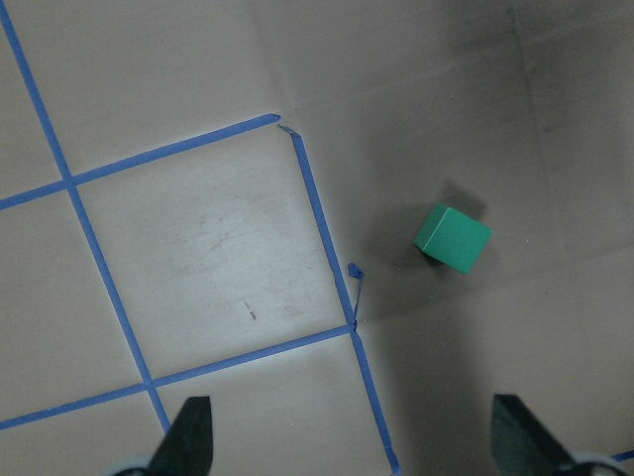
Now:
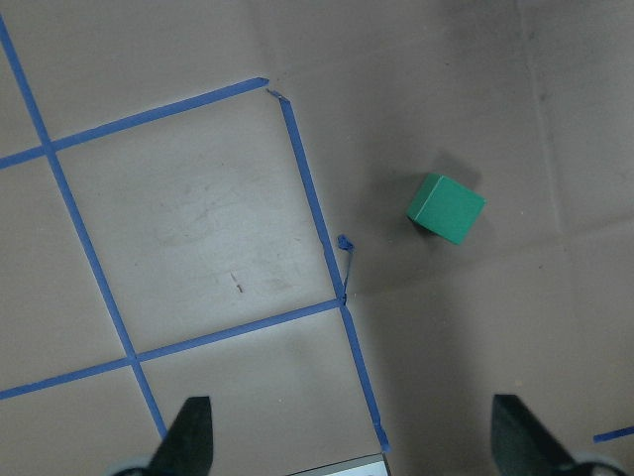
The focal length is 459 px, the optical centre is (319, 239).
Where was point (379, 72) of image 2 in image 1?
[387, 107]
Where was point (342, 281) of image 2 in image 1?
[352, 307]
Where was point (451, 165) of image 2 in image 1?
[457, 195]
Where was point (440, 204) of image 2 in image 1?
[447, 235]
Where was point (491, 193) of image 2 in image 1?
[497, 222]
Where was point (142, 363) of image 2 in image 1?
[158, 388]
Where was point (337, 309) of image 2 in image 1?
[348, 335]
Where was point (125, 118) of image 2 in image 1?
[142, 153]
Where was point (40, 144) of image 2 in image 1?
[61, 179]
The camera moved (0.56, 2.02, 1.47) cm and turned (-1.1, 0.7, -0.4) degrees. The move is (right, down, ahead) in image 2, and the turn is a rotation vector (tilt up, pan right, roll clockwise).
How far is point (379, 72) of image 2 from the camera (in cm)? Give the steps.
In image 1: (387, 107)
Lens distortion: small
Without the rotation = (387, 107) rotated by (1.1, -0.7, 0.4) degrees = (383, 98)
Disparity in y = 98 - 72 = 26 px
Pixels from centre = 98 - 239 = -141 px
Depth = (focal length * move down - pixels from centre * move ahead) / disparity = (459 * 2.02 - (-141) * 1.47) / 26 = (927.18 - (-207.27)) / 26 = 1134.45 / 26 = 43.6 cm
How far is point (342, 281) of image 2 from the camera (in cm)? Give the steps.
In image 1: (352, 307)
Lens distortion: small
Without the rotation = (352, 307) rotated by (1.1, -0.7, 0.4) degrees = (346, 298)
Disparity in y = 298 - 281 = 17 px
Pixels from centre = 298 - 239 = 59 px
Depth = (focal length * move down - pixels from centre * move ahead) / disparity = (459 * 2.02 - 59 * 1.47) / 17 = (927.18 - 86.73) / 17 = 840.45 / 17 = 49.4 cm
